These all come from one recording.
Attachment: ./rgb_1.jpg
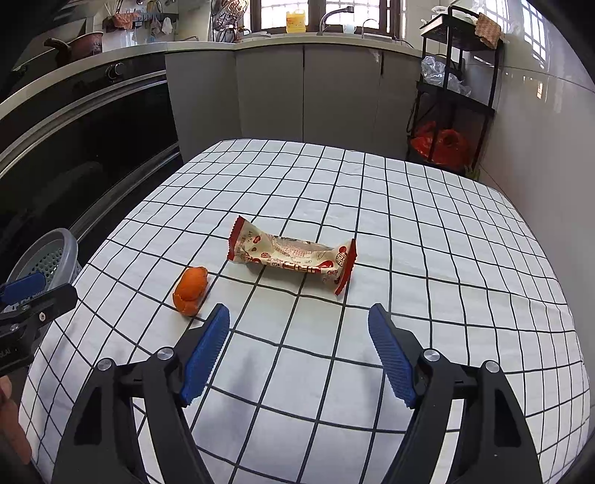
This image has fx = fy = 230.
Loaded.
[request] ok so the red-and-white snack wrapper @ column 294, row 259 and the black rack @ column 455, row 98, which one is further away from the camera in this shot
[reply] That would be the black rack.
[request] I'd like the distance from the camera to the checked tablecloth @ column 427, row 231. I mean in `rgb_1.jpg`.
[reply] Close to 247 mm.
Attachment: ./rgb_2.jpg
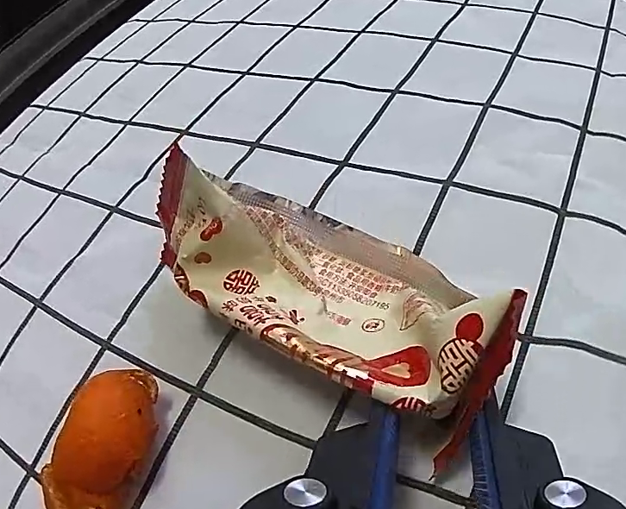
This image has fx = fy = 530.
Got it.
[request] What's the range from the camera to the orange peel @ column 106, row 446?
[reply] It's about 115 mm away.
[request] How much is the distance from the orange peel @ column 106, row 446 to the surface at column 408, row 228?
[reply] They're about 107 mm apart.
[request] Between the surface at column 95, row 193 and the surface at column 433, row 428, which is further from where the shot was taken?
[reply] The farther one is the surface at column 95, row 193.
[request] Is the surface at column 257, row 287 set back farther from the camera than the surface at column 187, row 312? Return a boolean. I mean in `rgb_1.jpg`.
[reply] True
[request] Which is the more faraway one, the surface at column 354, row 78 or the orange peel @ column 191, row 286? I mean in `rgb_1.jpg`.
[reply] The surface at column 354, row 78 is farther.
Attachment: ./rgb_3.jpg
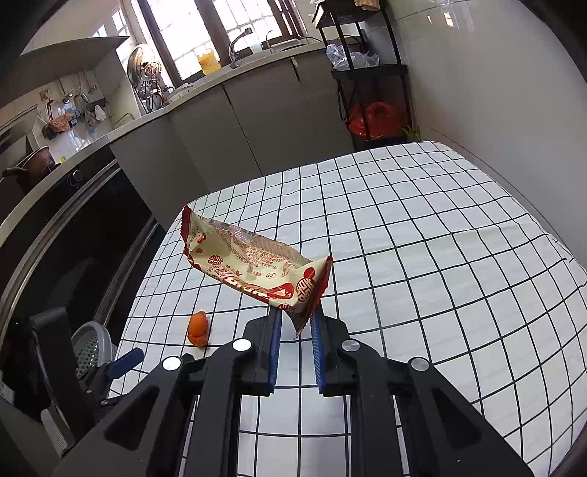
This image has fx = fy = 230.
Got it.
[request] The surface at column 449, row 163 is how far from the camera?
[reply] Estimated at 332 mm.
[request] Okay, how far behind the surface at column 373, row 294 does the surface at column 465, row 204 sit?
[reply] It's 36 mm farther away.
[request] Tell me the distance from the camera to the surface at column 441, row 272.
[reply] The camera is 204 mm from the surface at column 441, row 272.
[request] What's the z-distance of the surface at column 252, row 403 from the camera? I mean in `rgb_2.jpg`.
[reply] 135 mm.
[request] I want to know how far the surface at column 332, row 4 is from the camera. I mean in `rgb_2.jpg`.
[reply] Approximately 277 mm.
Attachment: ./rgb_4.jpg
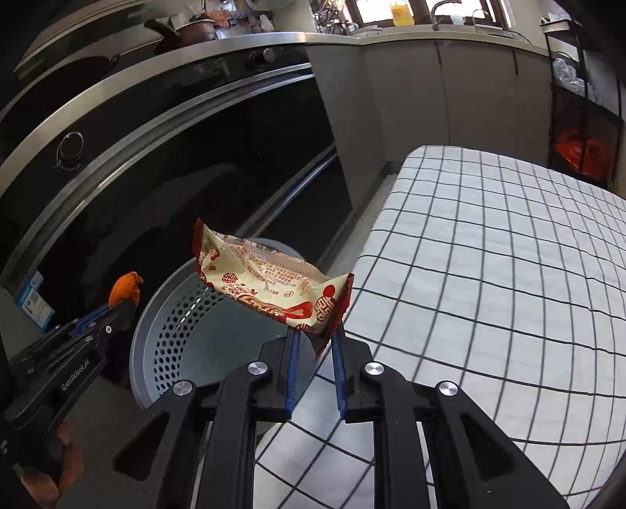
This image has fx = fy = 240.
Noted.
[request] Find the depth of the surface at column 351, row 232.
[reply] I'd estimate 962 mm.
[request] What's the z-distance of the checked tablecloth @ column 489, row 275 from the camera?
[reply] 200 mm or so.
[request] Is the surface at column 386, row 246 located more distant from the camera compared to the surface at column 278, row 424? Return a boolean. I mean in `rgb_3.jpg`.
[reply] True
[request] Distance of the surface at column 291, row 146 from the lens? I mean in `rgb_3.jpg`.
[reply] Depth: 1088 mm.
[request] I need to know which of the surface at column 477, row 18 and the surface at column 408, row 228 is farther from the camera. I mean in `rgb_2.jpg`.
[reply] The surface at column 477, row 18 is more distant.
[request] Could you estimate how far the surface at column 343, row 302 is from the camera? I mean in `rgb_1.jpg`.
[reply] The depth is 182 mm.
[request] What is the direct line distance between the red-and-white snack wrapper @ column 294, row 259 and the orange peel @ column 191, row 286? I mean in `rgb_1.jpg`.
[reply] Best guess: 90 mm.
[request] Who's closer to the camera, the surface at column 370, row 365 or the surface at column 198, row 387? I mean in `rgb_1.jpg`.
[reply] the surface at column 198, row 387
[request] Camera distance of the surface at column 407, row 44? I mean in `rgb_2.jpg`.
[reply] Roughly 235 mm from the viewpoint.
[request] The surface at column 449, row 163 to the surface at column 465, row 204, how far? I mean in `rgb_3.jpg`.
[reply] About 134 mm, straight-line.
